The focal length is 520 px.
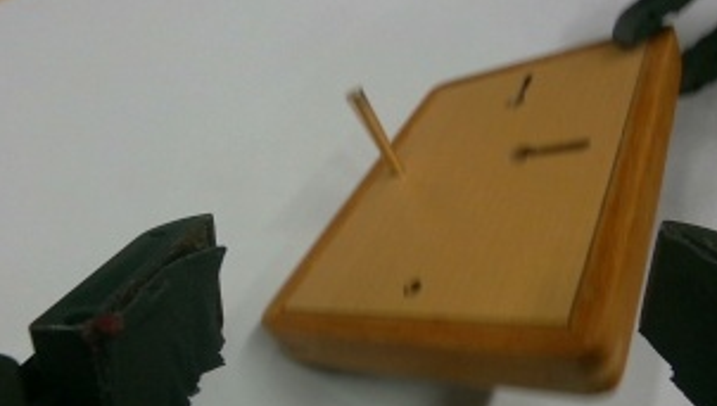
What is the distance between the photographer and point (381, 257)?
178 millimetres

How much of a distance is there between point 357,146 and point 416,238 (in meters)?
0.111

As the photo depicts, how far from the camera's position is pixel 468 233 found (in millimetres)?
166

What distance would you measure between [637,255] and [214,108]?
0.772 feet

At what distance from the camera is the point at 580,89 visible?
204mm

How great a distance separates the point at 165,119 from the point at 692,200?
0.282 meters

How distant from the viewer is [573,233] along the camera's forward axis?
0.146 meters

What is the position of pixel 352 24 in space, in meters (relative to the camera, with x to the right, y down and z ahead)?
(-0.004, -0.123, 0.365)

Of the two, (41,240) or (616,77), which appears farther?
(41,240)

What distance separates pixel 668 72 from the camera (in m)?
0.191

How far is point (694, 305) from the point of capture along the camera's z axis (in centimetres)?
7.8

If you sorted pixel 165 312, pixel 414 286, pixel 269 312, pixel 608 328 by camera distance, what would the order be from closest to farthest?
pixel 165 312, pixel 608 328, pixel 414 286, pixel 269 312

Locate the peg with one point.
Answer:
[378, 136]

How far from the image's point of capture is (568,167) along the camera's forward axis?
16.9cm

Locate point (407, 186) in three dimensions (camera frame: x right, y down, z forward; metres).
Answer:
(0.020, -0.006, 0.208)

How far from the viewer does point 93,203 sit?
0.249 meters

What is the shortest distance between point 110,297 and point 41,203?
215 mm

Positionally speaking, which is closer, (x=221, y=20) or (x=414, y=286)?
(x=414, y=286)
